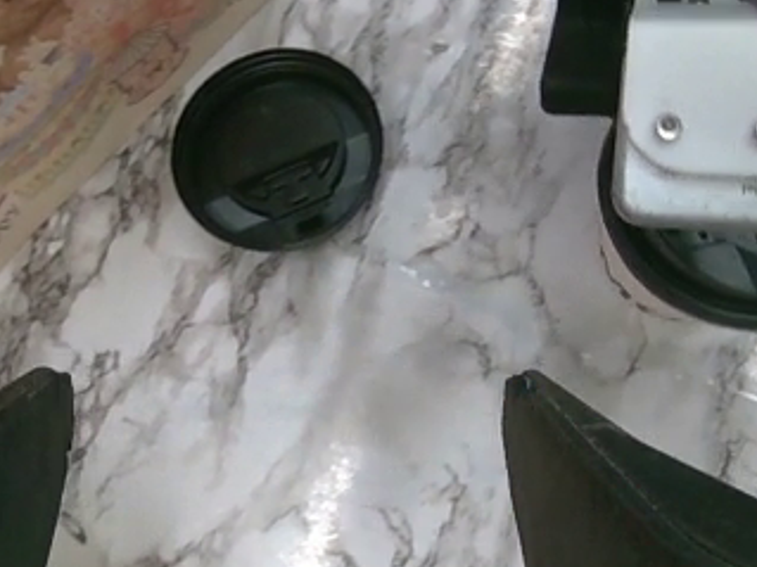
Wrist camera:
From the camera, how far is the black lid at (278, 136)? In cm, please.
That's 41.2 cm.

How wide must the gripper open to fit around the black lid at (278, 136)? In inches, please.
3.5 in, roughly.

